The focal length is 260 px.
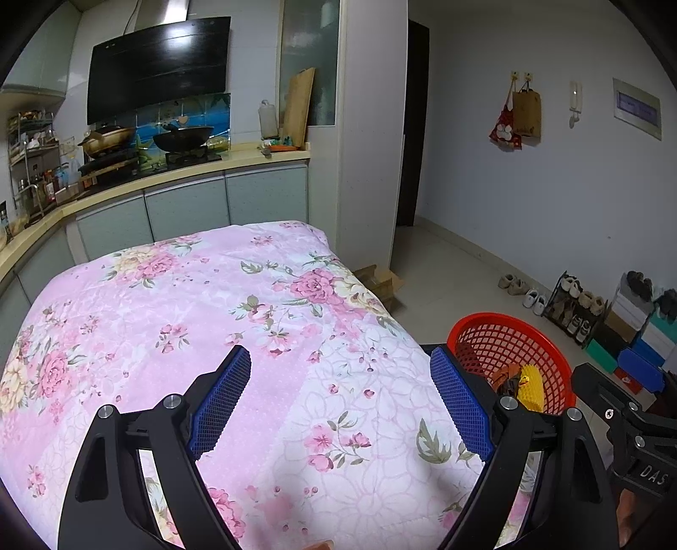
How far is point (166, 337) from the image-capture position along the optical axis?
26.1cm

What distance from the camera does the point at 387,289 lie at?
3.816 feet

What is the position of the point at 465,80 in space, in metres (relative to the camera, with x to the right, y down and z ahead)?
(1.020, -1.612, 1.440)

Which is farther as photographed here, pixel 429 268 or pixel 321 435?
pixel 429 268

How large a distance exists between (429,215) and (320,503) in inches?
99.29

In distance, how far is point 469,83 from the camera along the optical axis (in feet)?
4.667

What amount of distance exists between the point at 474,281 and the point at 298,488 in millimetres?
1822

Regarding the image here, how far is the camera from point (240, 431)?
0.594ft

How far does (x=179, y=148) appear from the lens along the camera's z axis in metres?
0.968

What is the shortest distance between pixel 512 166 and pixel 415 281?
114.9 cm

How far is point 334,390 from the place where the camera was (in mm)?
219

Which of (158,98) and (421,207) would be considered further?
(421,207)

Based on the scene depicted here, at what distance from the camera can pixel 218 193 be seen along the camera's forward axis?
982 millimetres

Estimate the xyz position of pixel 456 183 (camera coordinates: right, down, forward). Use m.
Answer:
(1.011, -0.835, 1.961)

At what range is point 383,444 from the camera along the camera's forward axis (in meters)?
0.174

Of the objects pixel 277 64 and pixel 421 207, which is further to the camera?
pixel 421 207

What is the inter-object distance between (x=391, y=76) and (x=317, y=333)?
3.400 ft
